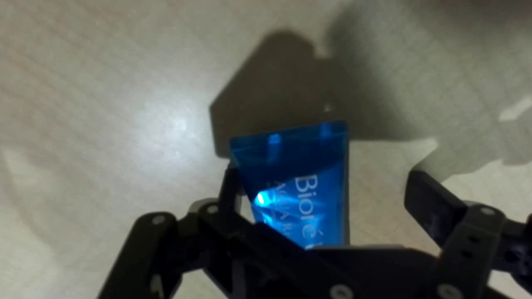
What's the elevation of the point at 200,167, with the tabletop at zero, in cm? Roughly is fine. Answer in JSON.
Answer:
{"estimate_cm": 0}
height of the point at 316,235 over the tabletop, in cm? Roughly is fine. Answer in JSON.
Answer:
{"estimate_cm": 2}
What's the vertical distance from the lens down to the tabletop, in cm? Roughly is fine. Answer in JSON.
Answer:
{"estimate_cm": 13}
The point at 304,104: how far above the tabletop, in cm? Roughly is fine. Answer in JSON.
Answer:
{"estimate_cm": 0}
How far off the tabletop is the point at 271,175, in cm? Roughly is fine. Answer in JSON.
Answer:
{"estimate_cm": 2}
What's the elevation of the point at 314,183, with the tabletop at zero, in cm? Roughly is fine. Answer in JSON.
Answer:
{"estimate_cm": 2}
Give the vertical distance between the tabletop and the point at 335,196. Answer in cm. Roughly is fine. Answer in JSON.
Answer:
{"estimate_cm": 2}
